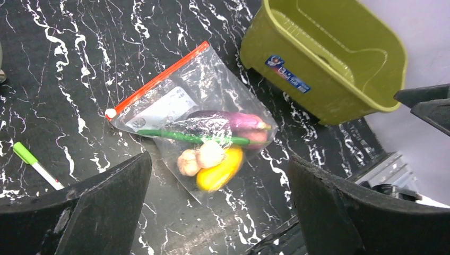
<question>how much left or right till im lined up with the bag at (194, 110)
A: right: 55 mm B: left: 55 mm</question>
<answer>B</answer>
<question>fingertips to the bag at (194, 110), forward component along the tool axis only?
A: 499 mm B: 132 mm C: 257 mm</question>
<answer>C</answer>
